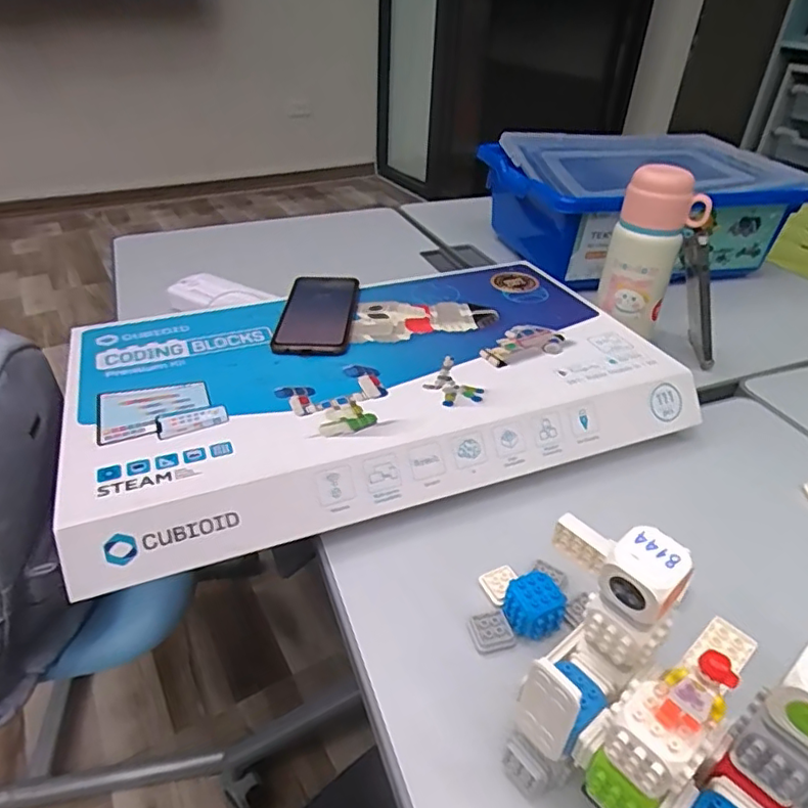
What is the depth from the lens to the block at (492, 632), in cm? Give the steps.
Edges: (470, 638), (510, 626)
Actual size parallel to the image plane ≈ 2.8 cm
Size in pixels = sqrt((510 - 470)^2 + (638 - 626)^2) = 42 px
Focal length ≈ 590 px
Depth = focal length * actual size / size in pixels = 590 * 2.8 / 42 = 39.3 cm
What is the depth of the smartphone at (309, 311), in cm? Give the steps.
Edges: (272, 351), (357, 280)
Actual size parallel to the image plane ≈ 11.9 cm
Size in pixels = sqrt((357 - 272)^2 + (351 - 280)^2) = 111 px
Depth = focal length * actual size / size in pixels = 590 * 11.9 / 111 = 63.3 cm
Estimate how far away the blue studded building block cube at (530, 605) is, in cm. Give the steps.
Edges: (534, 569), (534, 640)
Actual size parallel to the image plane ≈ 4.8 cm
Size in pixels = 640 - 569 = 71 px
Depth = focal length * actual size / size in pixels = 590 * 4.8 / 71 = 39.9 cm
